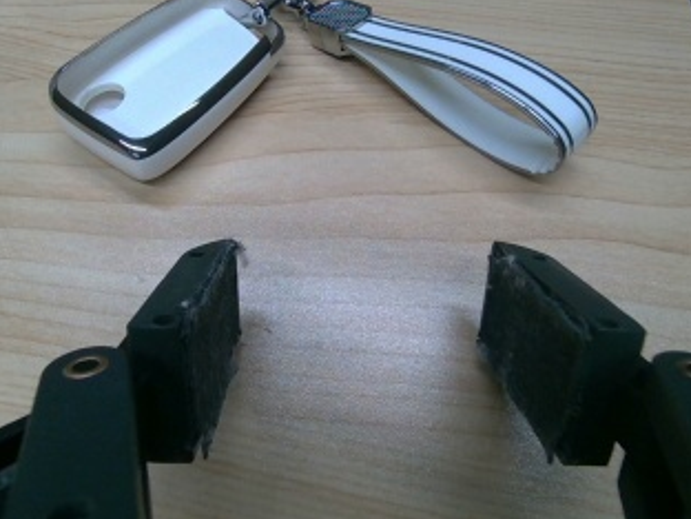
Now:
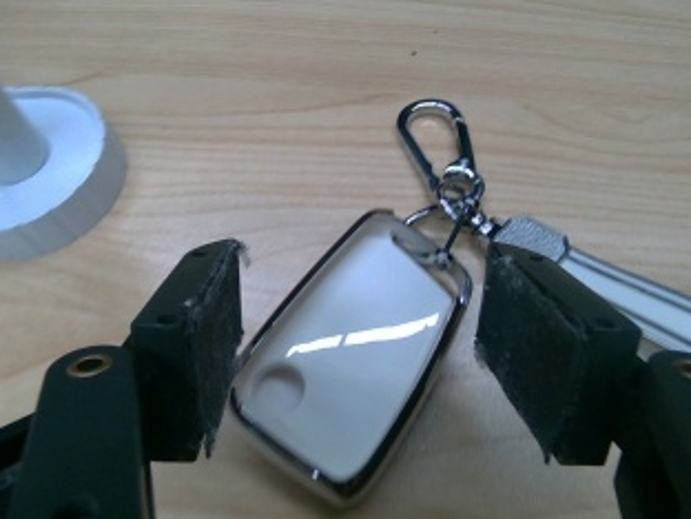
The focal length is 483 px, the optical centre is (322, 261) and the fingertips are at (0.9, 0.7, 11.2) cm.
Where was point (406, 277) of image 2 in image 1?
[230, 33]
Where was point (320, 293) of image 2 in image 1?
[155, 40]
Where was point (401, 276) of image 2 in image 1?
[227, 32]
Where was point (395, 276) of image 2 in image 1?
[221, 32]
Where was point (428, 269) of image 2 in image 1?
[250, 27]
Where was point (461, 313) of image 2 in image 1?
[270, 51]
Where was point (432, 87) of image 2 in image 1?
out of view
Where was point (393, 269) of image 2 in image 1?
[221, 28]
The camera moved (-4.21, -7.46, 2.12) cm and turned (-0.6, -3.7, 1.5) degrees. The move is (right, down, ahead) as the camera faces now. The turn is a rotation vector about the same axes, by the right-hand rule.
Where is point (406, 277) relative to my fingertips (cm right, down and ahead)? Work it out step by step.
Same point in image 1: (230, 33)
Lens distortion: small
With the camera's turn undone = (230, 33) rotated by (0.6, 3.7, -1.5) degrees = (256, 31)
Parallax in y = 31 - 277 = -246 px
Pixels from centre = 31 - 261 = -230 px
Depth = (focal length * move down - pixels from centre * move ahead) / parallax = (483 * (-7.46) - (-230) * 2.12) / (-246) = (-3603.18 - (-487.6)) / (-246) = -3115.58 / (-246) = 12.7 cm
Right of the camera = (x - centre x) * depth / focal length = (406 - 322) * 12.7 / 483 = 2.2 cm
Down from the camera = (y - centre y) * depth / focal length = (277 - 261) * 12.7 / 483 = 0.4 cm
Offset = (right, down, depth) - fingertips = (2.2, 0.4, 12.7) - (0.9, 0.7, 11.2) = (1.3, -0.3, 1.5) cm
If I closed now, would that point be between the fingertips? maybe
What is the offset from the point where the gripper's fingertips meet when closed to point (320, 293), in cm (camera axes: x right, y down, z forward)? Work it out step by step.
Same point in image 1: (155, 40)
Lens distortion: small
With the camera's turn undone = (155, 40) rotated by (0.6, 3.7, -1.5) degrees = (183, 42)
Parallax in y = 42 - 293 = -251 px
Pixels from centre = 42 - 261 = -219 px
Depth = (focal length * move down - pixels from centre * move ahead) / parallax = (483 * (-7.46) - (-219) * 2.12) / (-251) = (-3603.18 - (-464.28)) / (-251) = -3138.9 / (-251) = 12.5 cm
Right of the camera = (x - centre x) * depth / focal length = (320 - 322) * 12.5 / 483 = -0.1 cm
Down from the camera = (y - centre y) * depth / focal length = (293 - 261) * 12.5 / 483 = 0.8 cm
Offset = (right, down, depth) - fingertips = (-0.1, 0.8, 12.5) - (0.9, 0.7, 11.2) = (-1.0, 0.1, 1.3) cm
If I closed now, would that point be between the fingertips? maybe
